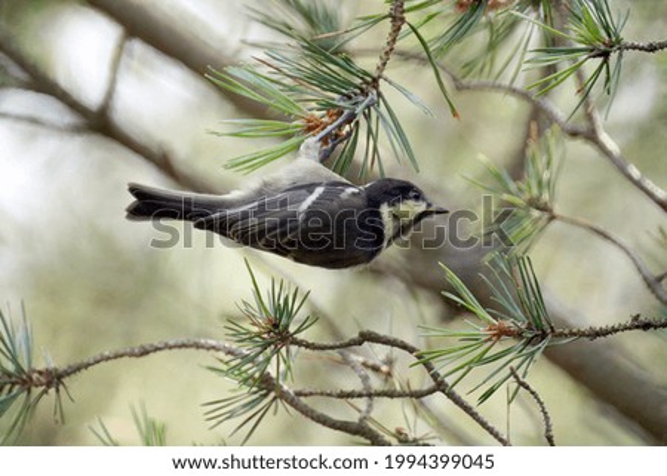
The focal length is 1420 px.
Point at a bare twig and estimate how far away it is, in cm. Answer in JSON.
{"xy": [369, 393], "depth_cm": 48.4}
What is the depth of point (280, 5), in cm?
60.8
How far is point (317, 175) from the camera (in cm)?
52.0
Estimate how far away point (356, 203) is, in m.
0.53
